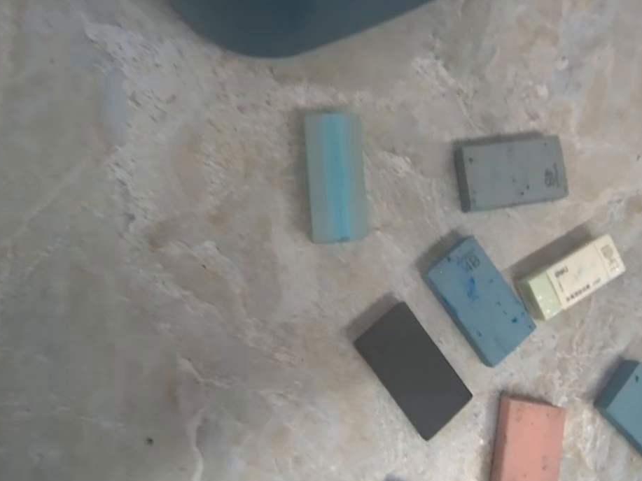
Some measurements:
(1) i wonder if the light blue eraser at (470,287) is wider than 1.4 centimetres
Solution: Yes.
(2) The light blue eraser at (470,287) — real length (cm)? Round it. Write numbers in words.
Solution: Four centimetres.
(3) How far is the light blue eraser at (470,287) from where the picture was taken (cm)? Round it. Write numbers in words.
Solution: Nineteen centimetres.
